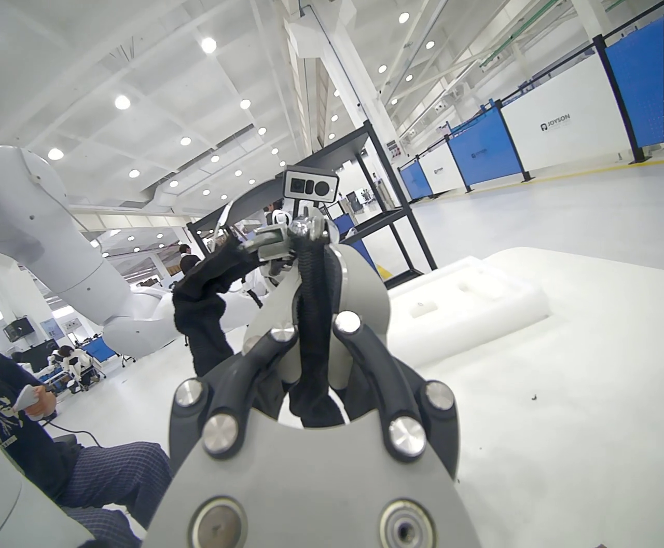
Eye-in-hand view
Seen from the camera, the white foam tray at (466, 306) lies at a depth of 36.2 centimeters.
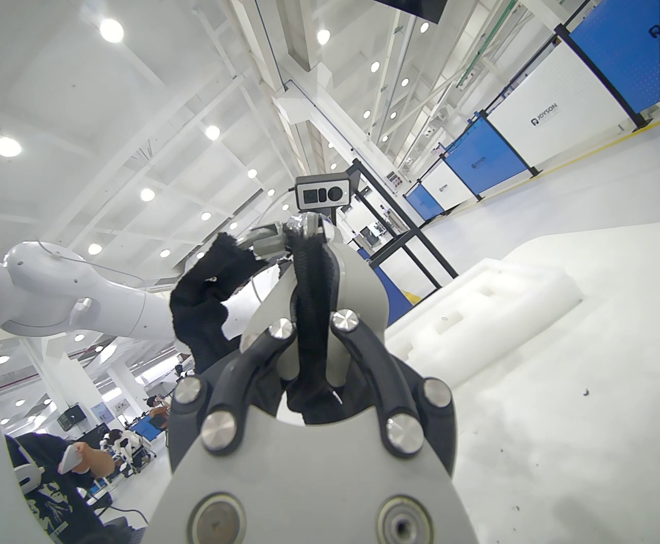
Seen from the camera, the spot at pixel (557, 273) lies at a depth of 28.1 centimeters.
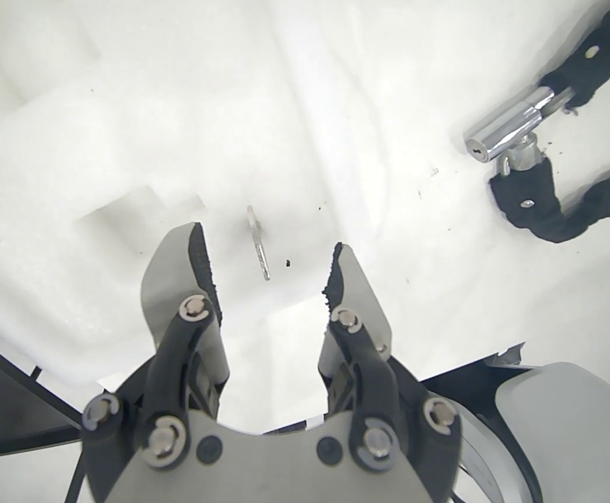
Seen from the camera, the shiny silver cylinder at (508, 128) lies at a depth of 16.4 centimeters.
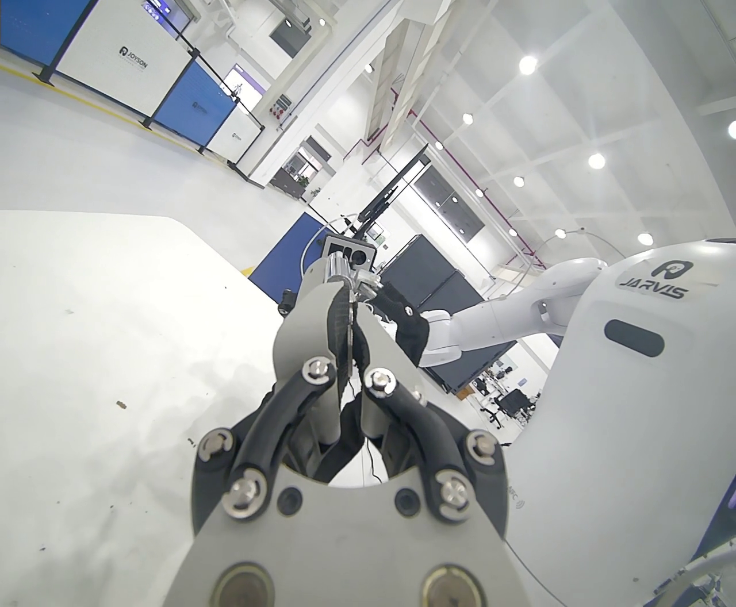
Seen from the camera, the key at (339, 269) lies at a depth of 19.5 centimeters.
